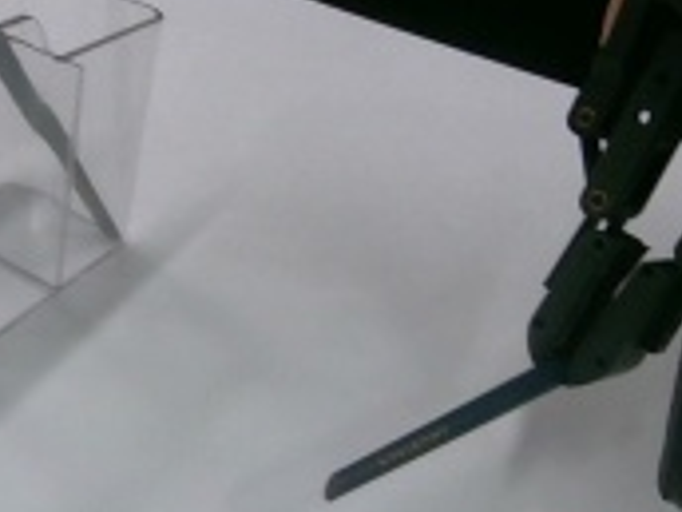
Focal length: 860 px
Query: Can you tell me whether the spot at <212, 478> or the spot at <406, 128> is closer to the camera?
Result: The spot at <212, 478>
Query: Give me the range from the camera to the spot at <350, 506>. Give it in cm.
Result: 23.4 cm
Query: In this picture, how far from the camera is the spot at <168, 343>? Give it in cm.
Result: 26.6 cm
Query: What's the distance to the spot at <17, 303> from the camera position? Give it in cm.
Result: 24.6 cm
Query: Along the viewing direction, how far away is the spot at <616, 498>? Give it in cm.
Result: 26.8 cm
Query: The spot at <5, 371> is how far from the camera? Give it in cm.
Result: 23.6 cm
